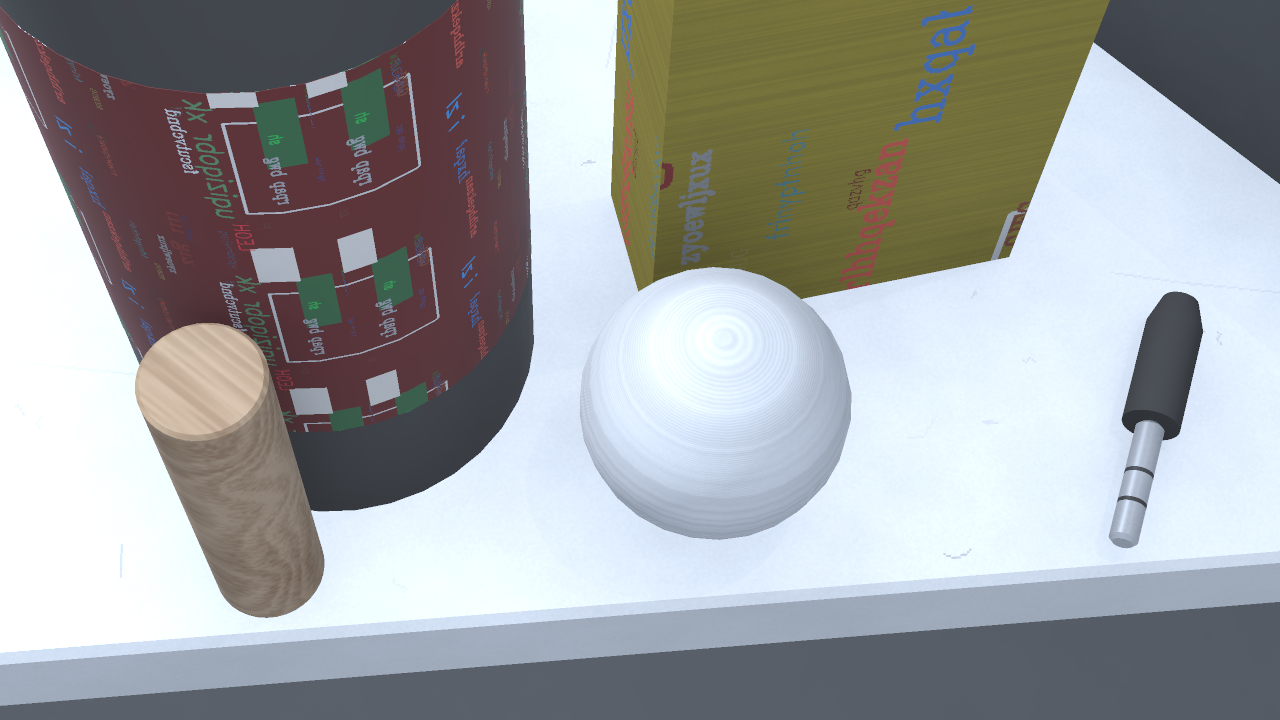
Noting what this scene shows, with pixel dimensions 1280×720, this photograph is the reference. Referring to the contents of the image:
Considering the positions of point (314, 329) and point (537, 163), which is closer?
point (314, 329)

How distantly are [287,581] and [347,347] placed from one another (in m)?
0.064

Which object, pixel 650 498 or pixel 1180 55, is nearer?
pixel 650 498

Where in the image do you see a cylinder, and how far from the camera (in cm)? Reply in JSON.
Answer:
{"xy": [232, 465], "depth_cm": 34.3}

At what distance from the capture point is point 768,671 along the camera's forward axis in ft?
4.244

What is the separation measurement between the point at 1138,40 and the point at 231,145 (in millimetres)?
261

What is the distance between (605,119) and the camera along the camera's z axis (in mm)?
473

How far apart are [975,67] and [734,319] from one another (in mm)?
69

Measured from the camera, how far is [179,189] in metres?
0.310

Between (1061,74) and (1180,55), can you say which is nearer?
(1061,74)

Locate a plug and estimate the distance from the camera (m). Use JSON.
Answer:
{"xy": [1155, 404], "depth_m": 0.426}

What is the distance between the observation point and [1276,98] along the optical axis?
0.452m

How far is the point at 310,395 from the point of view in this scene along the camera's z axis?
373 millimetres

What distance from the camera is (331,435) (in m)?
0.389

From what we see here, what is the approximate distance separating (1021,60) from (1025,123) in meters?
0.024

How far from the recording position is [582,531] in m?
0.422

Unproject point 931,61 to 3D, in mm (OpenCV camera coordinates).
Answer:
(56, -58, 376)

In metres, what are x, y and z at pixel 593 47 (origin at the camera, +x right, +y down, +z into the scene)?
(-0.012, -0.078, 0.483)

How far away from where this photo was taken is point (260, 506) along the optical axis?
1.188 ft
